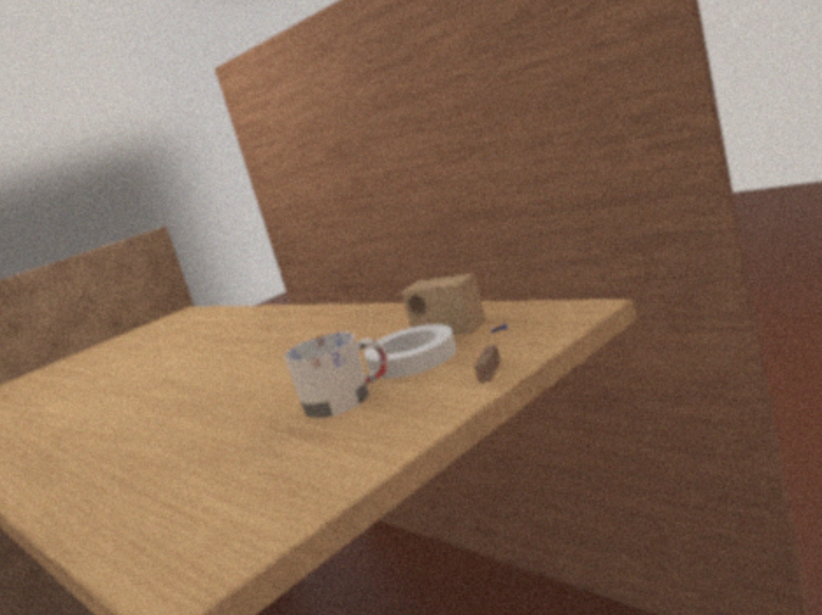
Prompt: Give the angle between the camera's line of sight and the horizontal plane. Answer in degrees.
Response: 14

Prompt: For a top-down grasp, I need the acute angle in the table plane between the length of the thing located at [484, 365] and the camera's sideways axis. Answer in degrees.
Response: 71

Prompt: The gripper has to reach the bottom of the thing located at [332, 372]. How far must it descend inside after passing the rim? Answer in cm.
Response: 6.5

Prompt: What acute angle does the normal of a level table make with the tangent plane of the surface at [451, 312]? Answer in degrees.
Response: 0

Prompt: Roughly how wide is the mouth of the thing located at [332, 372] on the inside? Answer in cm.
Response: 8.1

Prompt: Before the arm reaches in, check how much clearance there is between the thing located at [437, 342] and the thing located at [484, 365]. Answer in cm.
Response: 6.5

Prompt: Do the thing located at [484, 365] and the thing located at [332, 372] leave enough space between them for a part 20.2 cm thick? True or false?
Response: False

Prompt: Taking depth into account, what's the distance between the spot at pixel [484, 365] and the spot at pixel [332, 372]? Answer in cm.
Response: 16.6

